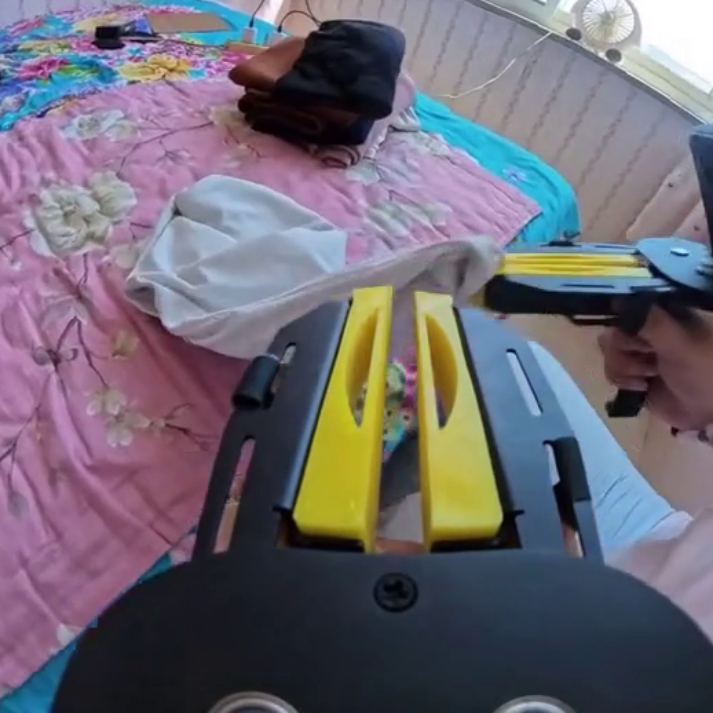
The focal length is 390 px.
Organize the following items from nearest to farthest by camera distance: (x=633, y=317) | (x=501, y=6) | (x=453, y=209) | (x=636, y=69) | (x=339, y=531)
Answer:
(x=339, y=531) < (x=633, y=317) < (x=453, y=209) < (x=636, y=69) < (x=501, y=6)

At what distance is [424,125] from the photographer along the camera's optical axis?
35.27 inches

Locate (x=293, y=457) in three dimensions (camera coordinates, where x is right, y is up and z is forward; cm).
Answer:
(-1.3, -2.0, 7.7)

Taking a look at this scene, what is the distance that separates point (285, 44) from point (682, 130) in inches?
55.36

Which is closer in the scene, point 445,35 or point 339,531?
point 339,531

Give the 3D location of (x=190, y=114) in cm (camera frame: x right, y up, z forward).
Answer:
(-36.9, 48.4, 67.8)

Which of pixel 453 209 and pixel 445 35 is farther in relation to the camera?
pixel 445 35

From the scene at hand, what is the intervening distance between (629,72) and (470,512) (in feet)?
5.464

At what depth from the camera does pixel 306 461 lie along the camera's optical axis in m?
0.077

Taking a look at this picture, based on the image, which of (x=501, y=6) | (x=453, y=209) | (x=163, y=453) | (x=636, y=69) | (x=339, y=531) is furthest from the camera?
(x=501, y=6)

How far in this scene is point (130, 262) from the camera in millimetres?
454

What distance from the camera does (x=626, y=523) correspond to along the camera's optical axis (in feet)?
1.076

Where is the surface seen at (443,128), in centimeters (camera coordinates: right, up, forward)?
(22.6, 61.1, 90.6)

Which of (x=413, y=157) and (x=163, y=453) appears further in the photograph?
(x=413, y=157)

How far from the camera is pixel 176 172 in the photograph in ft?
1.884

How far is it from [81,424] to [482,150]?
1.009 m

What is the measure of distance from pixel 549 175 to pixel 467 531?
1.076 metres

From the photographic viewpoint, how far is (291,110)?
0.651m

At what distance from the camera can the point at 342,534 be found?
0.067 m

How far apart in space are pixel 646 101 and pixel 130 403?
68.04 inches

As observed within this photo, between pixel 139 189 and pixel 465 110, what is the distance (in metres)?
1.508

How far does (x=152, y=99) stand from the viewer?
0.692m

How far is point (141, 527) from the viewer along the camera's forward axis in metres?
0.315
